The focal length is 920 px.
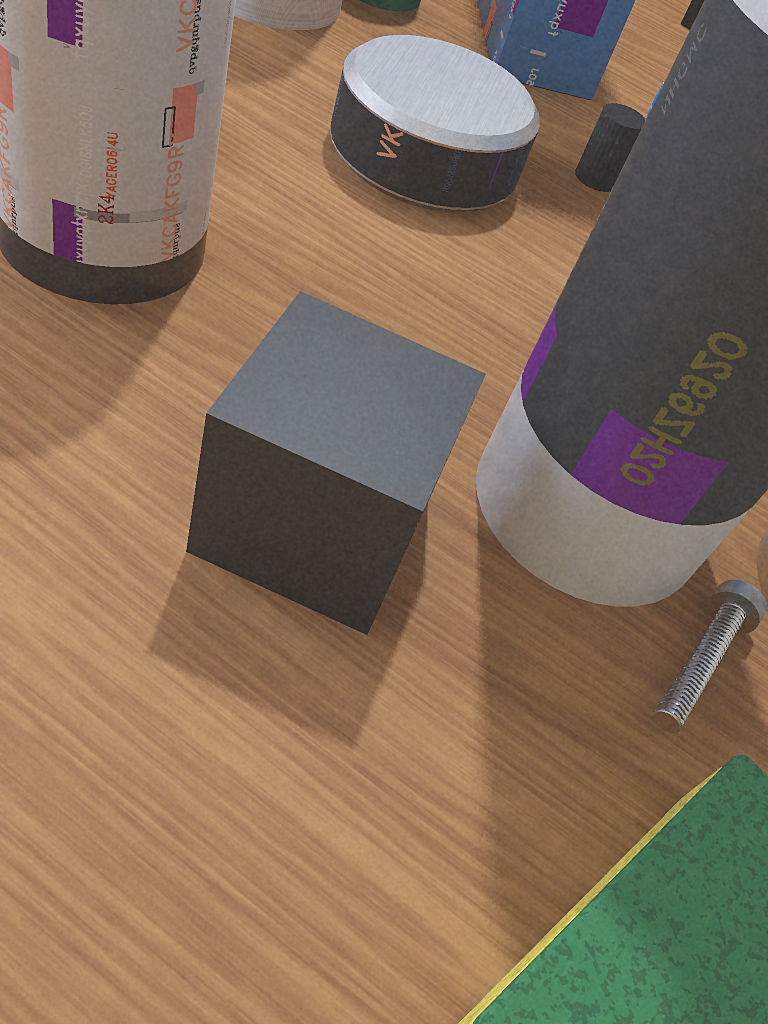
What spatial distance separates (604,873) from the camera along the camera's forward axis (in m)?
0.220

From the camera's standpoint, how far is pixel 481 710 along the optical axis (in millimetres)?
240

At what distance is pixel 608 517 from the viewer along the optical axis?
0.807ft

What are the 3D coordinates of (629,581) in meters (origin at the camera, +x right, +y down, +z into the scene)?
(0.070, 0.020, 0.264)

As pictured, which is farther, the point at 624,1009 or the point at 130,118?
the point at 130,118

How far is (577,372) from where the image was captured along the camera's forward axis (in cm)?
23.1

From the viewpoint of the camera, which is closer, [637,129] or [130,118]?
[130,118]

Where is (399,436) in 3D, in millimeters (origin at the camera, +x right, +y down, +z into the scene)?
(4, -18, 218)

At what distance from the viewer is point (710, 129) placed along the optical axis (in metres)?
0.182

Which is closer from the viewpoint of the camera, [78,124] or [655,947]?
[655,947]

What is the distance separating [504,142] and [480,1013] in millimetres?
309

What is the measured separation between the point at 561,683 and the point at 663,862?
6.4 centimetres

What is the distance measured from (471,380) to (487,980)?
0.140 meters

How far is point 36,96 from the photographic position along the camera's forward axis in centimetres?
24.9

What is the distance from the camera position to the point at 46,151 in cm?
26.0

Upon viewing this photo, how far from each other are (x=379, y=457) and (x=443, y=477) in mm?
79

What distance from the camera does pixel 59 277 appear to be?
29.2 cm
